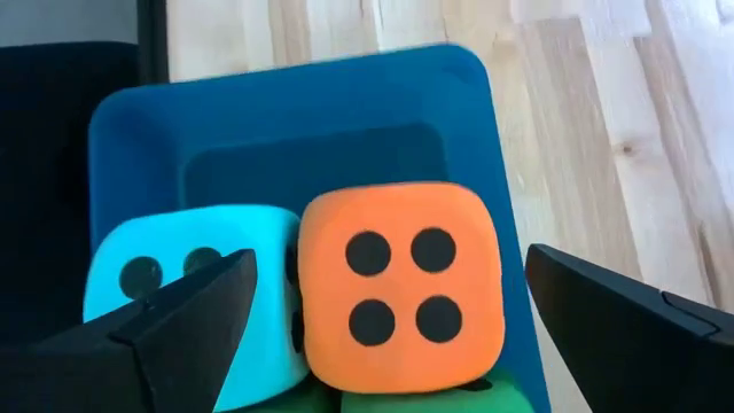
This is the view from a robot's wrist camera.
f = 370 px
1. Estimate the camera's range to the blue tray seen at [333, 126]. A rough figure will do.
9in or so.
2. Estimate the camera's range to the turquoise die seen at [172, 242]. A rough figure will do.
6in or so.
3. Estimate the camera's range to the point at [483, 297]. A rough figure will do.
6in or so.
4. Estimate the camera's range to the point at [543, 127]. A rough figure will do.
9in or so.
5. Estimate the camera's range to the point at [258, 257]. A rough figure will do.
6in or so.
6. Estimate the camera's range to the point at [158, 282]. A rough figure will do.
6in or so.
